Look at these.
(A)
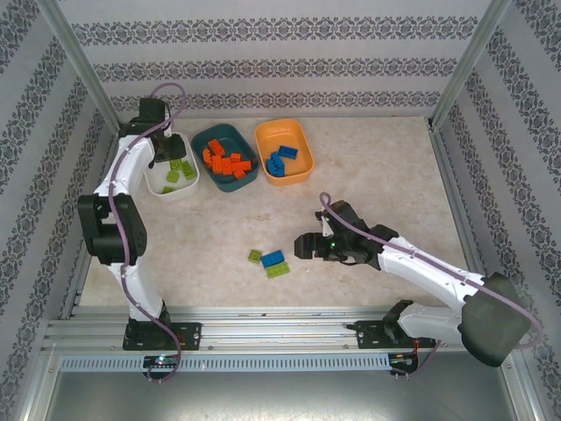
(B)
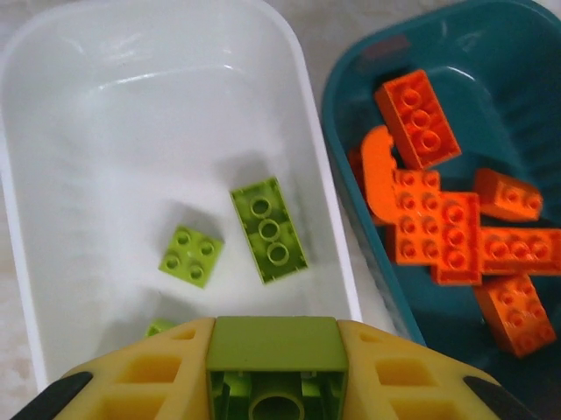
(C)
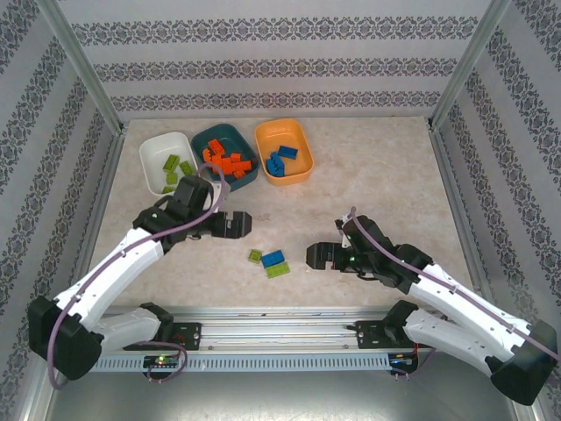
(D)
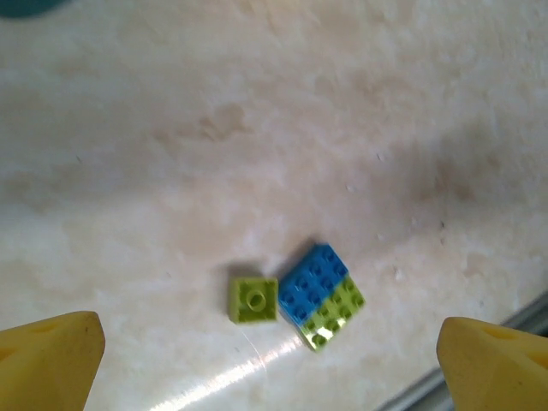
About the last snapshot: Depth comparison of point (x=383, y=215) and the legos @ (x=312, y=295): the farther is point (x=383, y=215).
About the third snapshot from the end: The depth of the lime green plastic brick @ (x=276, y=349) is 78mm.
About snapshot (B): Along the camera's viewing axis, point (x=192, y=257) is 219mm out.
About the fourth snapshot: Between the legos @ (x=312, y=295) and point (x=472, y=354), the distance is 184mm.
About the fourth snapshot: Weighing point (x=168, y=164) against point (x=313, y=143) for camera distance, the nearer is point (x=168, y=164).
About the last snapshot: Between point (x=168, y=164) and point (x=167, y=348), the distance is 132mm.
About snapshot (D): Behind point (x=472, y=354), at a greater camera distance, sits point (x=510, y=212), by 323mm.
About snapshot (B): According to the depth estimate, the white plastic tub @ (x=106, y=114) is 236mm from the camera.
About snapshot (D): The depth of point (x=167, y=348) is 236mm.
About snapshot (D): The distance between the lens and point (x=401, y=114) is 350mm.
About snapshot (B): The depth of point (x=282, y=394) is 77mm.
